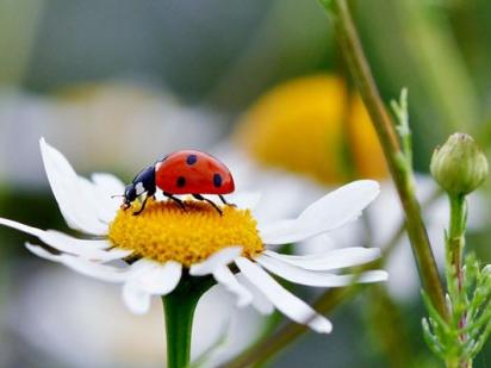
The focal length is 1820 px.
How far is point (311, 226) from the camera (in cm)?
12.7
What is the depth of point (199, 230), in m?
0.123
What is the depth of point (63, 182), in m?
0.130
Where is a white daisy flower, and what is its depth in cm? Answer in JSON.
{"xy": [199, 243], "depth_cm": 12.1}
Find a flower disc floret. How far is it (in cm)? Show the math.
Location: (185, 231)
Edge pixels: (109, 230), (258, 232)
Size in the image = √((258 - 109)² + (232 - 230)²) = 149 px
Real size ≈ 1.0 cm
Depth = focal length · real size / size in the image = 1820 · 1.0 / 149 = 12.2 cm
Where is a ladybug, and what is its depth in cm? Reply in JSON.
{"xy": [181, 179], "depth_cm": 13.4}
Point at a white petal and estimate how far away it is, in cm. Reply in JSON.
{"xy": [66, 241], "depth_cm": 12.3}
